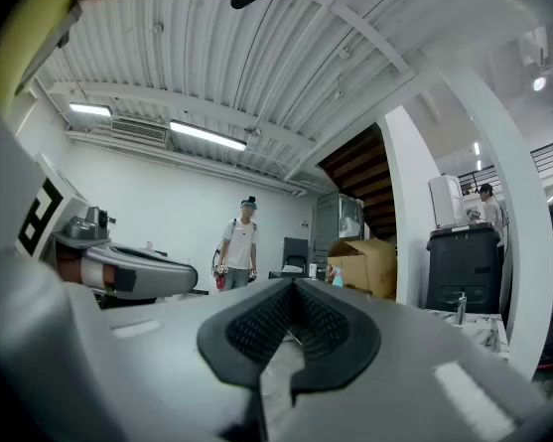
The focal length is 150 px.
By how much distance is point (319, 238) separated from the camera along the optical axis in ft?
6.97

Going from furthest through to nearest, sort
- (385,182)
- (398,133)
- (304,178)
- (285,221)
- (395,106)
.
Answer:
(285,221) > (304,178) > (385,182) > (398,133) > (395,106)

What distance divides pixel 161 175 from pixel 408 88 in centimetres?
415.6

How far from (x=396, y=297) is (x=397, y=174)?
1090 mm

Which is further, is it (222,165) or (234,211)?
(234,211)

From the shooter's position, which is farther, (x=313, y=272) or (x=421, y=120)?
(x=421, y=120)

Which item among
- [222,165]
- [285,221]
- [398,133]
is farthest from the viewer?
[285,221]

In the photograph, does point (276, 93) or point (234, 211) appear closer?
point (276, 93)

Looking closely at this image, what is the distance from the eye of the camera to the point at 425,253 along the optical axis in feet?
3.53

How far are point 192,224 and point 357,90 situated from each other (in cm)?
348.0

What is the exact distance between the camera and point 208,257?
9.414 feet

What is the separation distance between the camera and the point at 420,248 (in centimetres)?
103.2

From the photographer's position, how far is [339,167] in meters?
2.46

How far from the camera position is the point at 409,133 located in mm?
1518

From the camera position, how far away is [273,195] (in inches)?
142.10

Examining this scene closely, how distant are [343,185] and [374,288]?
211.9 centimetres

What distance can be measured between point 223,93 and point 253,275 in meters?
2.36

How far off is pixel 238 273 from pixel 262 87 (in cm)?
225.1

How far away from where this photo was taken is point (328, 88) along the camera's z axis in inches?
49.77

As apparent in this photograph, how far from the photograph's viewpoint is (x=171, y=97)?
4.682ft

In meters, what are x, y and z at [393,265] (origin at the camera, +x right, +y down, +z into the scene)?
(1.101, 0.455, 1.167)

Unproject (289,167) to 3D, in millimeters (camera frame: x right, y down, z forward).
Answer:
(260, -1128, 3014)

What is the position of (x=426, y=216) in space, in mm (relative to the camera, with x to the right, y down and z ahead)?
(1678, -16, 1216)
